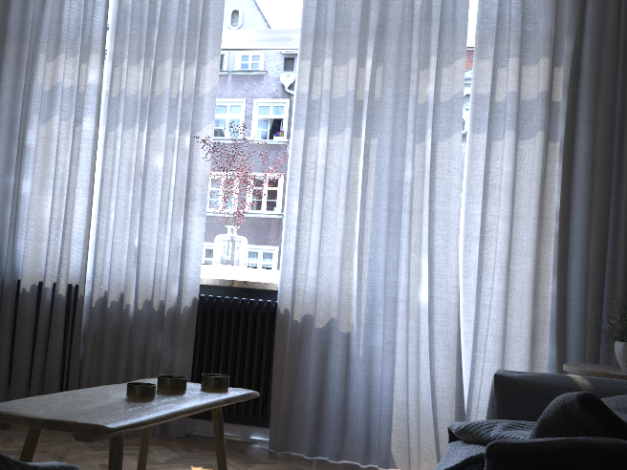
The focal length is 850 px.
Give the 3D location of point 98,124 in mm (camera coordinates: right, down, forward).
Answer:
(-1163, -598, 4599)

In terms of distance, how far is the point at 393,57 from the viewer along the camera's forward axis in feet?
13.8

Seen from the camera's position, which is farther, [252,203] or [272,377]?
[252,203]

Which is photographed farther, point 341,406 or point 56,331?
point 56,331

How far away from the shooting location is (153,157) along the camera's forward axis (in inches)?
177

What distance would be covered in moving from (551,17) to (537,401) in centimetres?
205

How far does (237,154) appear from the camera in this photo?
481 centimetres

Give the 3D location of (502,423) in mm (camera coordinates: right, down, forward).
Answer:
(536, 536, 2399)

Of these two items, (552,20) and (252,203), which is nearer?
(552,20)

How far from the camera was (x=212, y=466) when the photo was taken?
12.2ft

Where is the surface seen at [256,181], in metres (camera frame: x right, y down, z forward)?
(-0.32, -0.30, 4.76)

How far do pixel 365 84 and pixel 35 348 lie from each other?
2.28 m

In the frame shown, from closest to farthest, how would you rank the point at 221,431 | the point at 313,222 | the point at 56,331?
the point at 221,431 → the point at 313,222 → the point at 56,331

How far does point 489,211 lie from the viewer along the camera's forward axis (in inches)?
156

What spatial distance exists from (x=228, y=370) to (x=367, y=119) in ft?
4.74

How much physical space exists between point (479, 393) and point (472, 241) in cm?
71

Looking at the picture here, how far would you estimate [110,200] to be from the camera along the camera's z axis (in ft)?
15.0

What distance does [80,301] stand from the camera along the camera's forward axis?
455 centimetres

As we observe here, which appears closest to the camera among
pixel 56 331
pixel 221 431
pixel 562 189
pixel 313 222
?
pixel 221 431

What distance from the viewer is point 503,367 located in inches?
153

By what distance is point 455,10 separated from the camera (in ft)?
13.5

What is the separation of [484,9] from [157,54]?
5.60 ft

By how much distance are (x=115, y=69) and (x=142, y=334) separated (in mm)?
1436
